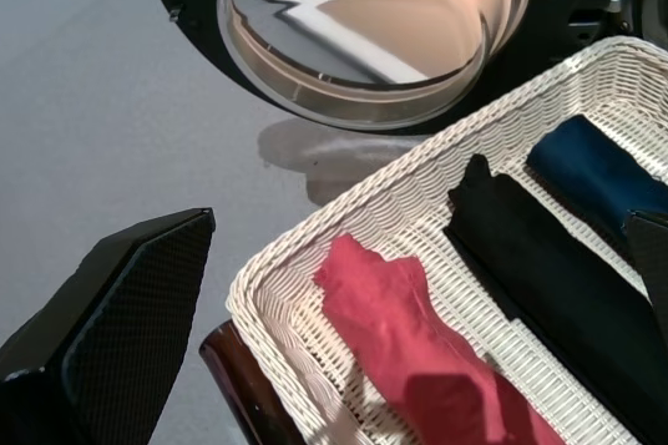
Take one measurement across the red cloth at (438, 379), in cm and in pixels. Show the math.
Actual span: about 6.7 cm
Endpoints: (398, 415), (472, 351)
Apparent span = sqrt((472 - 398)^2 + (415 - 351)^2) = 98 px
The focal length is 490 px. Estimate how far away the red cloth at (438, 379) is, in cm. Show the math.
Depth = focal length * actual span / apparent span = 490 * 6.7 / 98 = 33.5 cm
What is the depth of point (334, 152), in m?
0.89
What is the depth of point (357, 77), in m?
0.46
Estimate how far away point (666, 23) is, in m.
0.45
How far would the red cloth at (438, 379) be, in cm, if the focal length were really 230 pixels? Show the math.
Depth = focal length * actual span / apparent span = 230 * 6.7 / 98 = 15.7 cm
